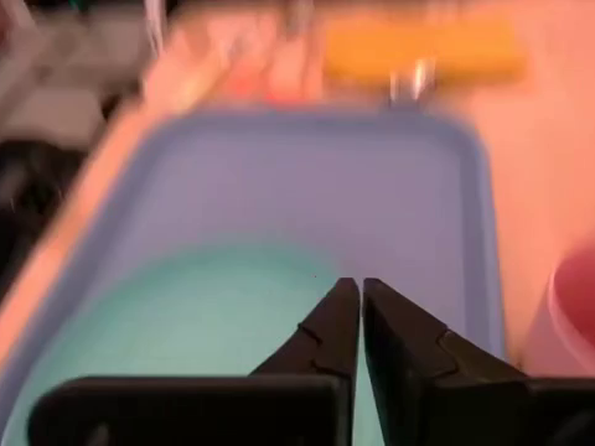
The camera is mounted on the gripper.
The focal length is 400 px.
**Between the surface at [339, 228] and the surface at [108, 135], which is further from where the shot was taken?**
Between the surface at [108, 135] and the surface at [339, 228], the one lying at greater depth is the surface at [108, 135].

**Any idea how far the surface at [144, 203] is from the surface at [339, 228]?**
The real-world distance between the surface at [144, 203] and the surface at [339, 228] is approximately 7.8 inches.

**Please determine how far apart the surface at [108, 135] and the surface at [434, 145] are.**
A string stretched from the surface at [108, 135] to the surface at [434, 145] would measure 14.7 inches.

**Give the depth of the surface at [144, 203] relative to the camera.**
In camera coordinates, the surface at [144, 203] has a depth of 16.0 inches.

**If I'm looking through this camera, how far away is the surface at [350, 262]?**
In this image, the depth of the surface at [350, 262] is roughly 13.0 inches.

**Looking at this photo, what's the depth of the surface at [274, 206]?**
In this image, the depth of the surface at [274, 206] is roughly 14.9 inches.

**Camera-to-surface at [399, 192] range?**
The camera is separated from the surface at [399, 192] by 14.3 inches.

